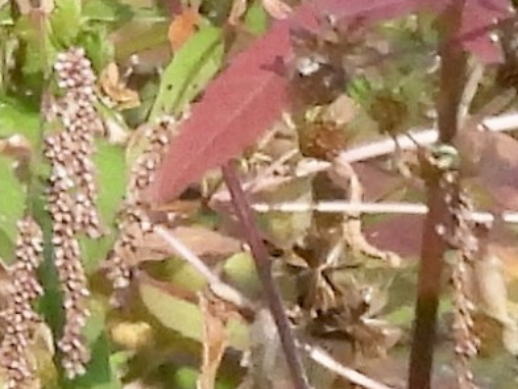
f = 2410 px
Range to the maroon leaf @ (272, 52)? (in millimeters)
about 592 mm
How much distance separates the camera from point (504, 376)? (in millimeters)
about 671 mm
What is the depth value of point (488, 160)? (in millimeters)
about 607 mm
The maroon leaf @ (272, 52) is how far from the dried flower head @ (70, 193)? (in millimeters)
about 59 mm
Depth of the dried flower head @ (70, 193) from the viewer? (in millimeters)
about 570 mm
